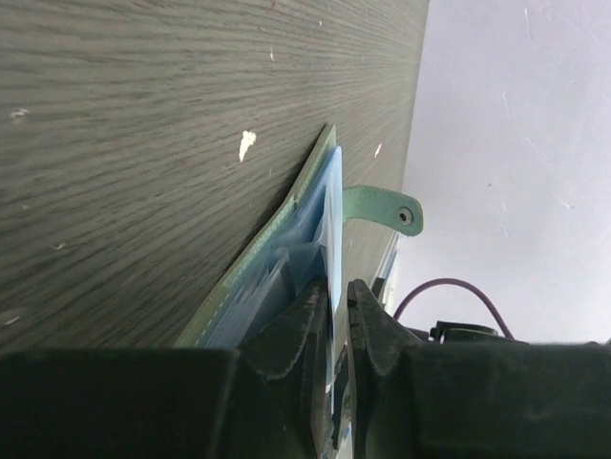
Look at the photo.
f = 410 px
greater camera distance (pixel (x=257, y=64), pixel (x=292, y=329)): pixel (x=257, y=64)
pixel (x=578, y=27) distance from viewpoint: 0.50 m
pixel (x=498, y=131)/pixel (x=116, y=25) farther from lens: pixel (x=498, y=131)
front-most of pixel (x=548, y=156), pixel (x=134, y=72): pixel (x=134, y=72)
